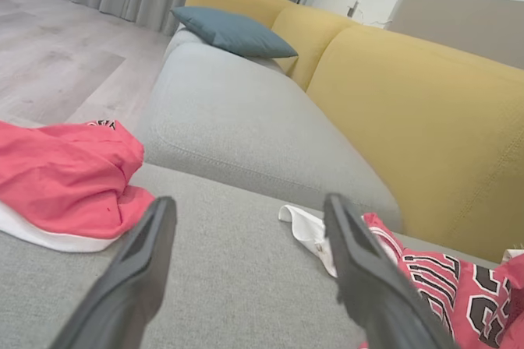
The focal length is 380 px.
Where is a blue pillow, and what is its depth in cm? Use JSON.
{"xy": [232, 33], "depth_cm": 165.8}
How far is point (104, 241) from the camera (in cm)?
29.8
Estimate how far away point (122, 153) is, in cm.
34.0
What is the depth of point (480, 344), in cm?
34.0
